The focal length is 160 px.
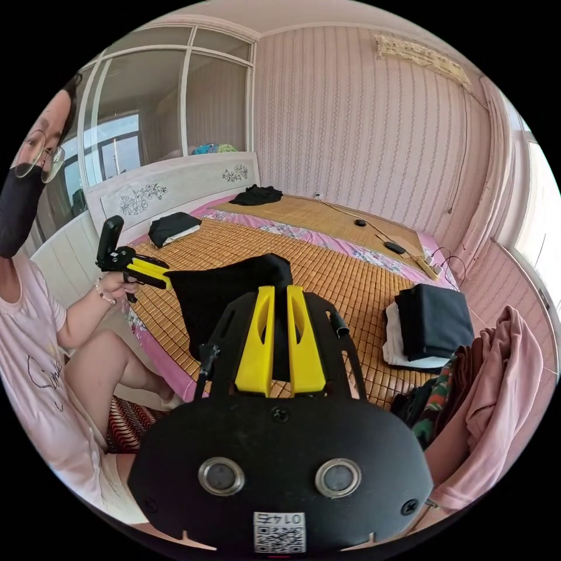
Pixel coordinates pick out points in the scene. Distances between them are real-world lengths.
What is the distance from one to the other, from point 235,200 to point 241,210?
31.5cm

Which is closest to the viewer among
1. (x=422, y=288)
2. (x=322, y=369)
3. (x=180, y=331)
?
(x=322, y=369)

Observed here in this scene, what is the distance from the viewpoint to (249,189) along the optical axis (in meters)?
1.72

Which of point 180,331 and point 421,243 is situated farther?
point 421,243

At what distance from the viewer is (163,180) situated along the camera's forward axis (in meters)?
1.01

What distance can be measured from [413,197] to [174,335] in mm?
2165

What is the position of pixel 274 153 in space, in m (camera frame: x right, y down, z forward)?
(-0.085, -1.677, 1.662)

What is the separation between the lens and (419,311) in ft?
1.17

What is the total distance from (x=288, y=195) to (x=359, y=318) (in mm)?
1824

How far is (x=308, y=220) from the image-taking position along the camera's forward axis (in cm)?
122.2

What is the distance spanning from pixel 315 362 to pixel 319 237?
1021mm

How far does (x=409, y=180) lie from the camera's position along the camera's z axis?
1.14 meters

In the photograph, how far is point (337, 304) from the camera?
0.59m

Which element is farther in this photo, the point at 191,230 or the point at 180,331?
the point at 191,230

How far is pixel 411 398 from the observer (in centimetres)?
27.2

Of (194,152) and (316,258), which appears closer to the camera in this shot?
(316,258)

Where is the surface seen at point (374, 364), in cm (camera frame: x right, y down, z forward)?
(27.8, 23.2, 41.4)

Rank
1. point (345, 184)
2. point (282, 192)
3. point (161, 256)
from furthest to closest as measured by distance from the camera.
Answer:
point (282, 192), point (345, 184), point (161, 256)

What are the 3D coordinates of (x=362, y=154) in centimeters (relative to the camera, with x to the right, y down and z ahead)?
(83.5, -136.4, 123.9)

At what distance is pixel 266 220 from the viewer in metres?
1.20

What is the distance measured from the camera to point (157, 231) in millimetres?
837

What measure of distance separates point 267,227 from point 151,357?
100.5cm

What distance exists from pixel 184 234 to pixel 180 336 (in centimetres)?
76.3
